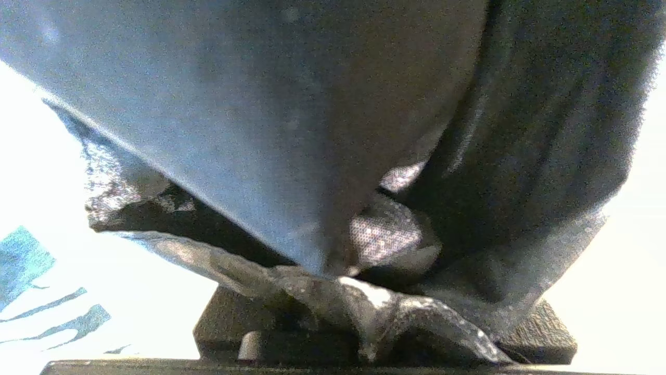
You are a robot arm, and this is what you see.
What's the depth of the surface at column 15, row 324 in this frame in m?
Answer: 0.577 meters
